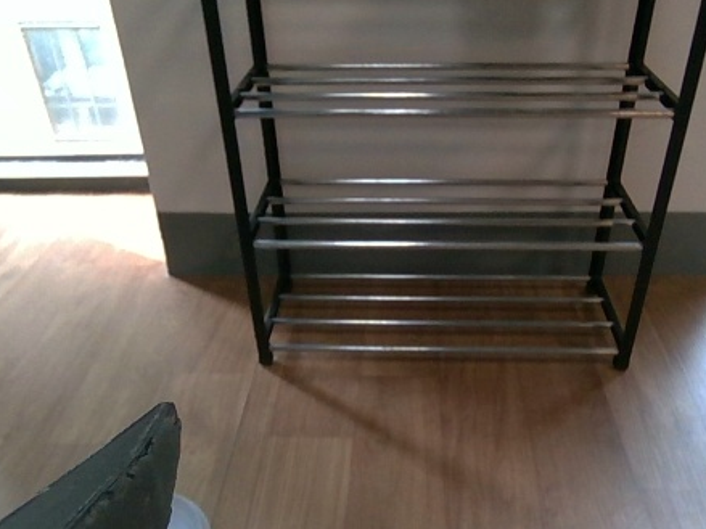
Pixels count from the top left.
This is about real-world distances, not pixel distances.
The vector from pixel (673, 137) to pixel (158, 317) has a length of 0.77m.
The range from the camera to pixel (285, 216) is 1.06m.
Between pixel (316, 298) and pixel (105, 261), the distance is 0.42m.
The depth at pixel (105, 261) is 1.18m.
The depth of pixel (158, 317) minus the depth of pixel (425, 502) comes out to 0.33m.
